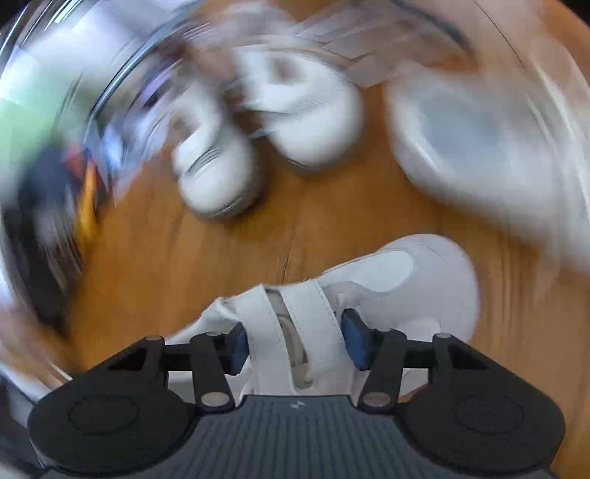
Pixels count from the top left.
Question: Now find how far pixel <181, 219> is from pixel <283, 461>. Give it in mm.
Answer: Around 368 mm.

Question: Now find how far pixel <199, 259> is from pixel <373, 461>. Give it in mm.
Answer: Around 308 mm.

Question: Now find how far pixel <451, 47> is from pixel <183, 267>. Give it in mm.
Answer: Around 459 mm.

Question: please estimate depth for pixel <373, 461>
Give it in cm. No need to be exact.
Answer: It's roughly 4 cm from the lens.

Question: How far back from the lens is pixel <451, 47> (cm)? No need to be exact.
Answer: The camera is 24 cm from pixel <451, 47>.

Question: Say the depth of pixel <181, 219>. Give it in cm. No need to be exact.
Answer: Approximately 36 cm.

